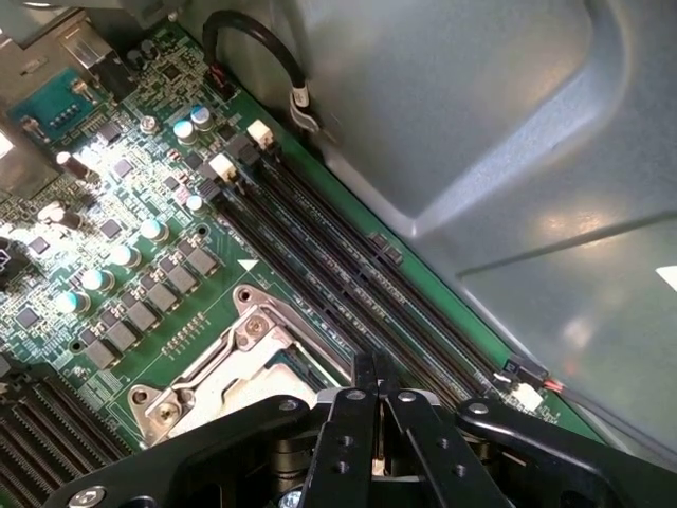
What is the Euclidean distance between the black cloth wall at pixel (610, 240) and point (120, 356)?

no black cloth wall visible

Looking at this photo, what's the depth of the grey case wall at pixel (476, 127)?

3.9in

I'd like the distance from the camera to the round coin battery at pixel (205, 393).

can't see any round coin battery

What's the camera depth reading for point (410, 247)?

7.0in

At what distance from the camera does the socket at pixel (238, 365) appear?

6.3in

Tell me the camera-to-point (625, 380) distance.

5.0in

